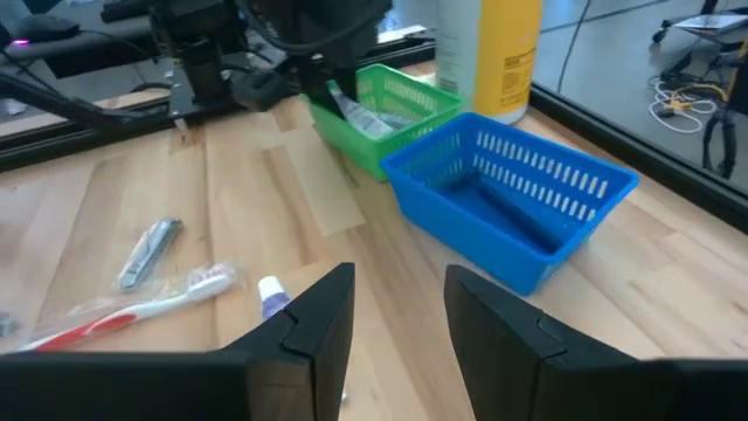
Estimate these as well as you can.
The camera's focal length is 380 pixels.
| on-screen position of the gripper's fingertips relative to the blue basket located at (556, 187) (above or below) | below |
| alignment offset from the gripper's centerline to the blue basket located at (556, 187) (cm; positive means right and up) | (13.9, -3.3) |
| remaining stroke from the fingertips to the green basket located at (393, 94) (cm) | 37.6 |
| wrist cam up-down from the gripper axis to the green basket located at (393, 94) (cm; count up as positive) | 2.9 |
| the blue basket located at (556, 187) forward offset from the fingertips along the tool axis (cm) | 19.8 |
